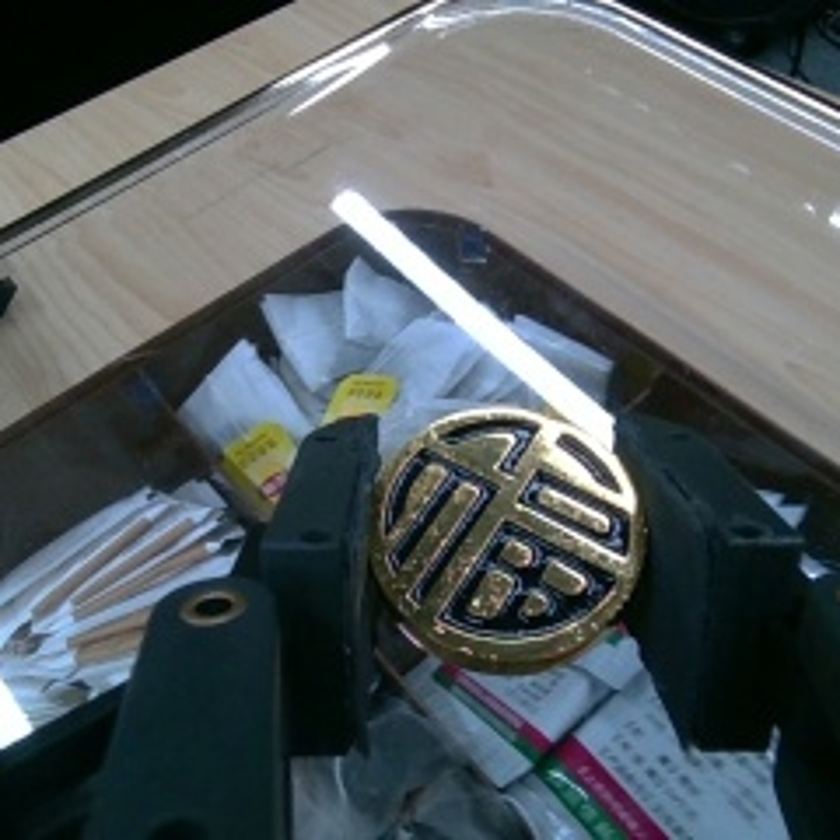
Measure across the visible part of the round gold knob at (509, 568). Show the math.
Physical size ≈ 3.3 cm
Opposite edges: (509, 407), (509, 670)
Apparent size = 670 - 407 = 263 px
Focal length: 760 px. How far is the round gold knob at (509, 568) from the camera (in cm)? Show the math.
Depth = focal length · physical size / apparent size = 760 · 3.3 / 263 = 9.5 cm
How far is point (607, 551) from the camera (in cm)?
8.8
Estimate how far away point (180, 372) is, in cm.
27.0
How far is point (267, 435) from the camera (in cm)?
25.9
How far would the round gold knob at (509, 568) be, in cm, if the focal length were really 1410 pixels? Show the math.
Depth = focal length · physical size / apparent size = 1410 · 3.3 / 263 = 17.7 cm
